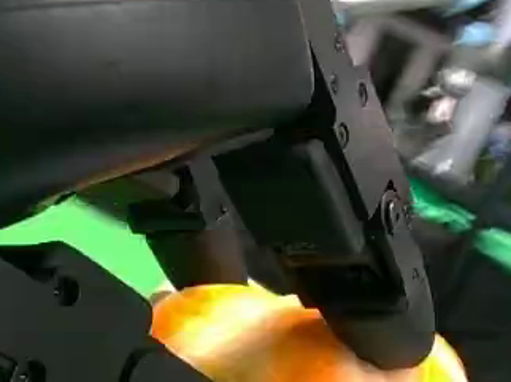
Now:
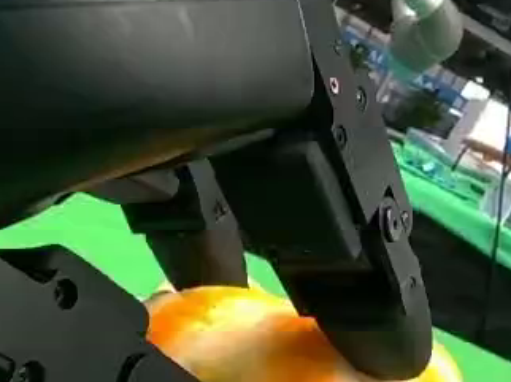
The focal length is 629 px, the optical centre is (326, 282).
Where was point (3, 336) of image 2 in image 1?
on the gripper
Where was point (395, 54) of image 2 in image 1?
out of view
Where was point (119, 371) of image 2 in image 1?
on the gripper
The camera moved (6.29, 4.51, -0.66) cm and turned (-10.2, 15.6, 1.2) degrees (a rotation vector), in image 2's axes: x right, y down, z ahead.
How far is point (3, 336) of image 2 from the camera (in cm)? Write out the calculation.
In image 1: it moves with the camera, so can't triangulate
Depth by eye ≈ 8.4 cm
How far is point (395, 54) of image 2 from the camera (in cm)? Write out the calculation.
In image 1: out of view, so can't triangulate
Depth by eye ≈ 159.6 cm
